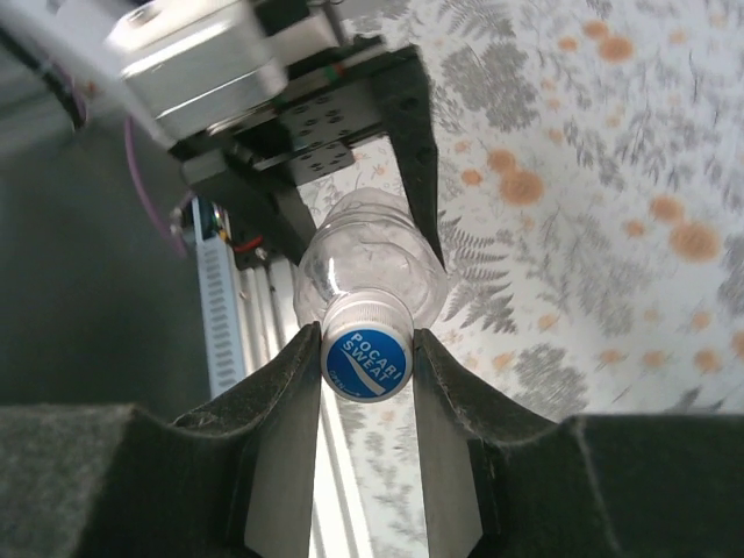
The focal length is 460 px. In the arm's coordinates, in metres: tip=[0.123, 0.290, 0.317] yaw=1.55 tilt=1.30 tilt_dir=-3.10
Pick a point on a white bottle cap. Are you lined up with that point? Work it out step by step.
White bottle cap: pixel (367, 324)
Where the gripper would land if lowered straight down: (440, 430)
Offset right in the image ≈ 0.001 m
Offset up in the image ≈ 0.001 m
Image right, in the arm's axes = (cos(yaw), sin(yaw)) = (cos(1.55), sin(1.55)) = (0.021, 1.000)
Image up, in the arm's axes = (-sin(yaw), cos(yaw)) = (-1.000, 0.021)
Move = offset right × image right + offset up × image up = 0.001 × (0.021, 1.000) + 0.001 × (-1.000, 0.021) = (-0.001, 0.001) m
Goal = tip + move = (0.123, 0.290) + (-0.001, 0.001) = (0.122, 0.291) m
Distance to move = √((-0.001)² + 0.001²) = 0.001 m
Lined up (within 0.02 m)? 0.001 < 0.02, so yes
